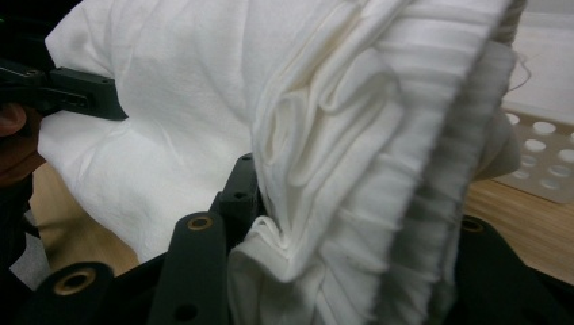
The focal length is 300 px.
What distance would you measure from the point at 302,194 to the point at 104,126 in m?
0.152

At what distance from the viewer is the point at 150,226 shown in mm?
118

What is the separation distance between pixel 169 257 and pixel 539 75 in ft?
1.015

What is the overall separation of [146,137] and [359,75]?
0.115 metres

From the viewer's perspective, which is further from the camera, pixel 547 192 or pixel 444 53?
pixel 547 192

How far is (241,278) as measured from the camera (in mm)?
66

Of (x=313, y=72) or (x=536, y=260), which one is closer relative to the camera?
(x=313, y=72)

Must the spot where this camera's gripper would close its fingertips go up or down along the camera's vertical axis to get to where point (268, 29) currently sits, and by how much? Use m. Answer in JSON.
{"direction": "up", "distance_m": 0.040}

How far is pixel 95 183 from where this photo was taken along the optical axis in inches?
5.67

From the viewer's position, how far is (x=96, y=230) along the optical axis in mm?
306

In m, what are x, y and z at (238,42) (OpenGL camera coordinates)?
(-0.015, 0.037, -0.091)

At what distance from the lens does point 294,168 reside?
6.6cm

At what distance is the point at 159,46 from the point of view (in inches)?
4.07

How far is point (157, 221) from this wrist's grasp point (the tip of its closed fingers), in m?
0.062

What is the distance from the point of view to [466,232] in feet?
0.231

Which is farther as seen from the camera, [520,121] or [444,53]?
[520,121]

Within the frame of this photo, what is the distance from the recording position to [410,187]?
0.054 meters

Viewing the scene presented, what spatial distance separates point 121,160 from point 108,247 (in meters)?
0.197

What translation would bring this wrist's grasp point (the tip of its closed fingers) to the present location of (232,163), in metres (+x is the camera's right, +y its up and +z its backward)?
(-0.031, 0.006, -0.006)

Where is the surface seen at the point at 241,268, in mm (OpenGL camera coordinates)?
(-10, -25, -68)

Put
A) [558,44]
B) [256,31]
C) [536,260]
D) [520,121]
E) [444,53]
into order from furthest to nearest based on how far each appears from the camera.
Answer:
[558,44] → [536,260] → [520,121] → [256,31] → [444,53]

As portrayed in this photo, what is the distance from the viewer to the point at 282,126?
68 millimetres

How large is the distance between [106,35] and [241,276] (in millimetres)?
147

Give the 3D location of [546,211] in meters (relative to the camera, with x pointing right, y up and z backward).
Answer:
(0.165, -0.032, -0.185)

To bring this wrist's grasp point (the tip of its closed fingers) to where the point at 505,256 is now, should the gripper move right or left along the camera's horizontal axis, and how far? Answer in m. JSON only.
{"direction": "right", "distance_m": 0.038}

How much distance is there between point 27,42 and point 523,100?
35.7cm

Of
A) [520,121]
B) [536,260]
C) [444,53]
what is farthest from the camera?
[536,260]
